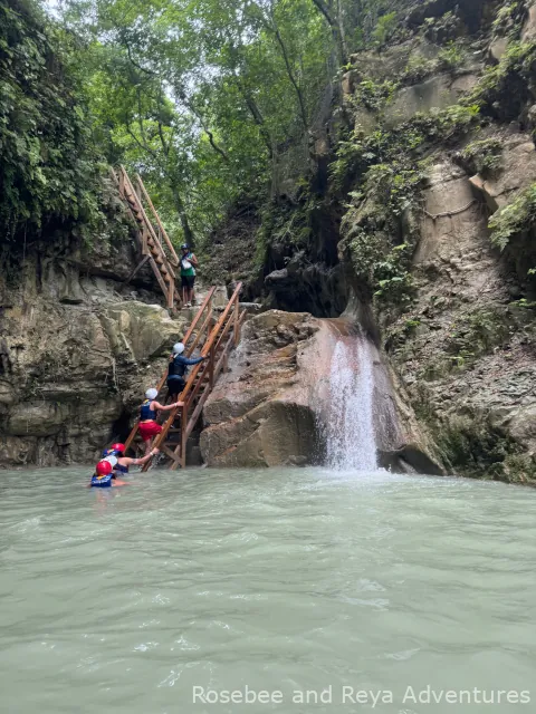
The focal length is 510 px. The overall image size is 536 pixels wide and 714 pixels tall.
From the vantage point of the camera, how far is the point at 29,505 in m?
5.66

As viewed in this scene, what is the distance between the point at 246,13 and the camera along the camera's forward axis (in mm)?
18312

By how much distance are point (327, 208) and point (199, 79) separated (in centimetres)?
1180

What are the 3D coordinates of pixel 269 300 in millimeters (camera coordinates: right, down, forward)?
(56, -1889, 16938)

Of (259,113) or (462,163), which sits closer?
(462,163)

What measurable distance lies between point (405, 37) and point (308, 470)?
12736 mm

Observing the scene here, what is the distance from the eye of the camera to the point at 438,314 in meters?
9.56

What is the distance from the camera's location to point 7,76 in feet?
36.7

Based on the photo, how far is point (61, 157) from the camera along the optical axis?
12.6 meters

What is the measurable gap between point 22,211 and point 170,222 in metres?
13.6

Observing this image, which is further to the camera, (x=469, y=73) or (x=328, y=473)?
(x=469, y=73)

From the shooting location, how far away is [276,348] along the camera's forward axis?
439 inches

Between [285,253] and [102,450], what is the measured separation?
334 inches

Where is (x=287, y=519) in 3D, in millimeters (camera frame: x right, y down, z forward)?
(173, 1434, 4465)

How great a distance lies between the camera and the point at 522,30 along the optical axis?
10.7 m

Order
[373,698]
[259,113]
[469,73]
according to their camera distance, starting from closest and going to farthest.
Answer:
[373,698]
[469,73]
[259,113]

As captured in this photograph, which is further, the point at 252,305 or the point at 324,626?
the point at 252,305

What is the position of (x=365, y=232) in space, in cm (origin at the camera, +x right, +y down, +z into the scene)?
(220, -280, 1138)

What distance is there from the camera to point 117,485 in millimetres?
7285

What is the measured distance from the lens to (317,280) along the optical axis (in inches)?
603

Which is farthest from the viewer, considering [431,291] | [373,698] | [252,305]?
[252,305]

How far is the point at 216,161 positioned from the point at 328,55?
21.4ft

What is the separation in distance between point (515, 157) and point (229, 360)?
6.97 meters
